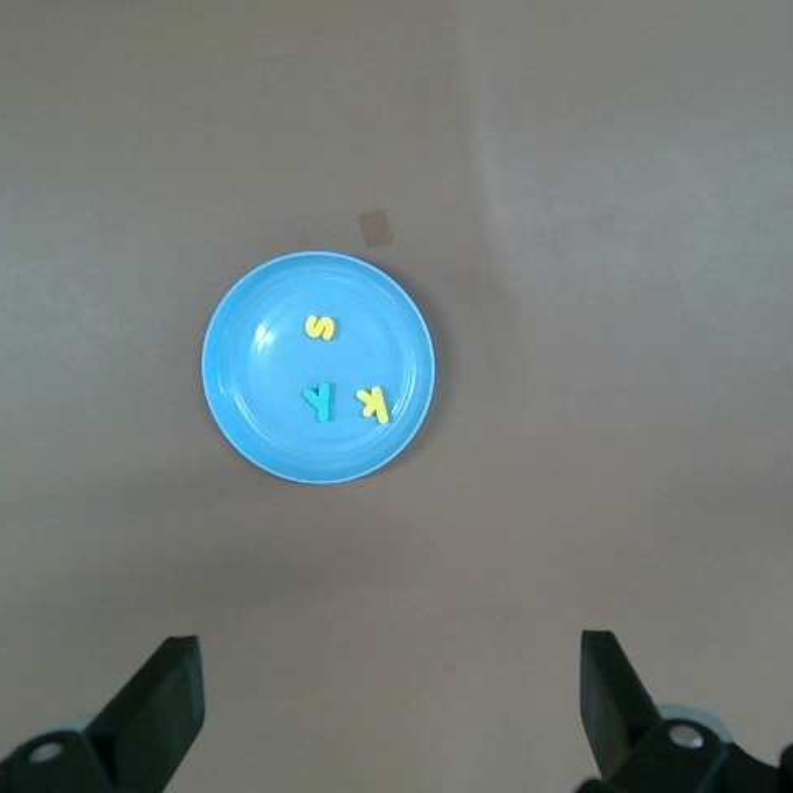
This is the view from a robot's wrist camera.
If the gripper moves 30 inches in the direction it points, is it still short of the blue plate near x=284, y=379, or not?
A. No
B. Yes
A

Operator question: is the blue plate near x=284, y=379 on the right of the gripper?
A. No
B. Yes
A

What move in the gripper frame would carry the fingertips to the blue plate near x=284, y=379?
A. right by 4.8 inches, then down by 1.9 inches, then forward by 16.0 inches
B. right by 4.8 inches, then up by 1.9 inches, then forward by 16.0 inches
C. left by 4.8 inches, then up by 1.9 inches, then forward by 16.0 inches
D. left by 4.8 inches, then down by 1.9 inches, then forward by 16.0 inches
C

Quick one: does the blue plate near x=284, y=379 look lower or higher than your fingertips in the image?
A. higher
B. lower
A

